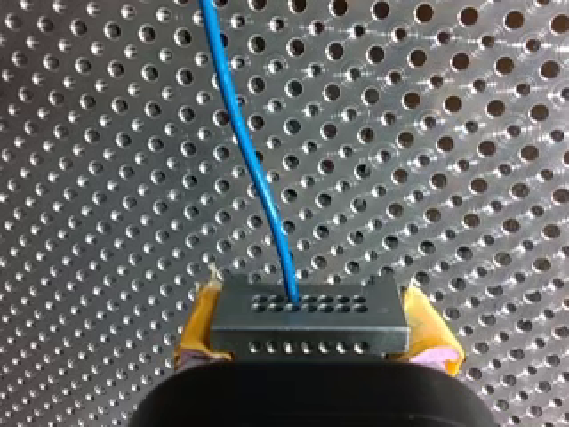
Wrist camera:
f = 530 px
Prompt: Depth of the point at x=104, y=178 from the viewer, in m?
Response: 0.332 metres

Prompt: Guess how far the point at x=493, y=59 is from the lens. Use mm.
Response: 250 millimetres

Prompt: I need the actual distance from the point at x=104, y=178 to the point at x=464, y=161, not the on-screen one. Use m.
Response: 0.211 metres

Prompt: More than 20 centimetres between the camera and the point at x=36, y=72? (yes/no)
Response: Yes

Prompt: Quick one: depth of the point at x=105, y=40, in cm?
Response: 29.5 centimetres

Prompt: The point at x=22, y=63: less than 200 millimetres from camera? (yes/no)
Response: No

